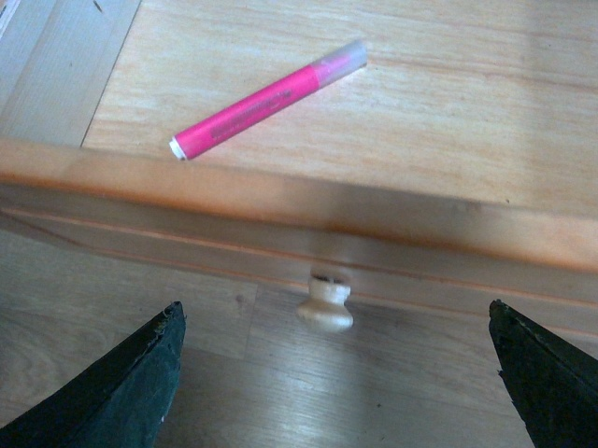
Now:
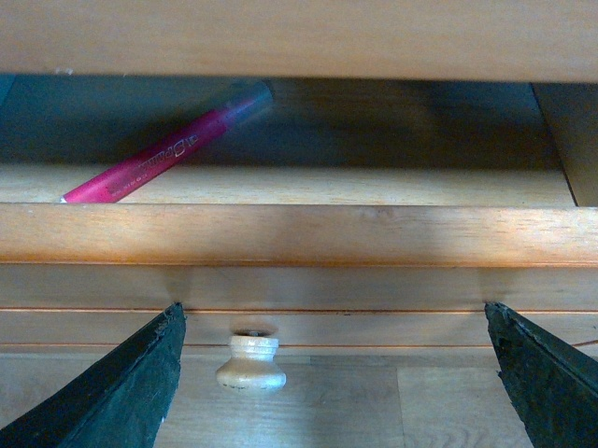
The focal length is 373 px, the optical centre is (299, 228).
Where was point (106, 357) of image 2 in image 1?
on the gripper
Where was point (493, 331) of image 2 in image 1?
on the gripper
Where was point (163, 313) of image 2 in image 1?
on the gripper
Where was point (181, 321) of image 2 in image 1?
on the gripper
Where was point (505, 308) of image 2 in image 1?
on the gripper
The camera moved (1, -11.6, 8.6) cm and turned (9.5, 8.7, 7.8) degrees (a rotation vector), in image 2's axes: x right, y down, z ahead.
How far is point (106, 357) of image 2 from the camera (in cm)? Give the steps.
In image 1: it moves with the camera, so can't triangulate
Estimated depth ~ 7.5 cm
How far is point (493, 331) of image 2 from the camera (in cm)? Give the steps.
In image 1: it moves with the camera, so can't triangulate
Estimated depth ~ 9.3 cm
